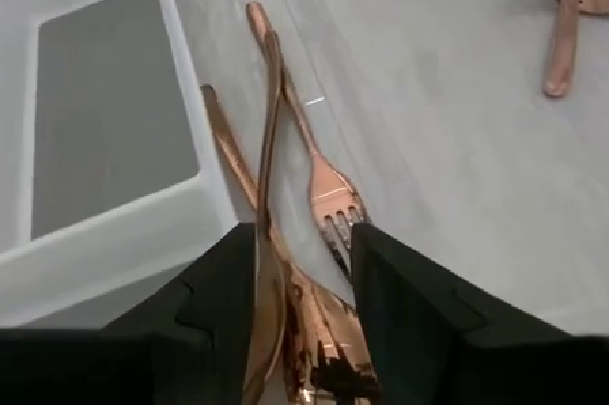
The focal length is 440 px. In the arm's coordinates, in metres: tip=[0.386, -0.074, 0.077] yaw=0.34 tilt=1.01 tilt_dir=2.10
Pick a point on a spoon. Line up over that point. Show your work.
Spoon: at (563, 57)
Where the gripper would land: (345, 318)
Gap right in the picture ≈ 0.116 m
Gap up in the picture ≈ 0.116 m
Picture right, in the arm's axes = (cos(yaw), sin(yaw)) = (cos(0.34), sin(0.34)) = (0.943, 0.333)
Picture up, in the arm's axes = (-sin(yaw), cos(yaw)) = (-0.333, 0.943)
Move = gap right × picture right + gap up × picture up = 0.116 × (0.943, 0.333) + 0.116 × (-0.333, 0.943) = (0.071, 0.148) m
New position = tip + move = (0.386, -0.074) + (0.071, 0.148) = (0.457, 0.074) m
Distance to move = √(0.071² + 0.148²) = 0.164 m
Lined up before the move (within 0.02 m)? 0.164 ≥ 0.02, so no
